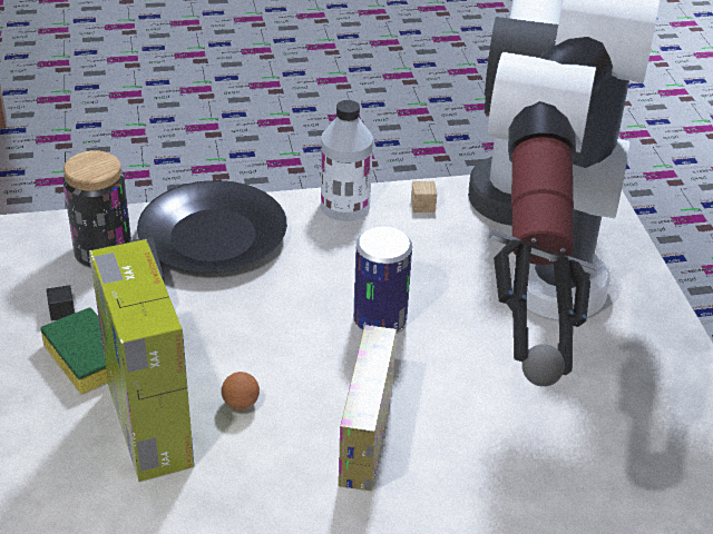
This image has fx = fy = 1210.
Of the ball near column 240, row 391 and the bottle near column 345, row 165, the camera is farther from the bottle.
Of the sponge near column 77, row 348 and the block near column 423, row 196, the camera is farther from the block.
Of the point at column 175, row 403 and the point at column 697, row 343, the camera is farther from the point at column 697, row 343.
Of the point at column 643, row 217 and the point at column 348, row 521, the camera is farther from the point at column 643, row 217.
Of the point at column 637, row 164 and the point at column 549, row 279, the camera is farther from the point at column 637, row 164.
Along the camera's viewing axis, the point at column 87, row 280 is 1.53 m out.
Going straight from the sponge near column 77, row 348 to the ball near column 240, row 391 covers 0.20 m.
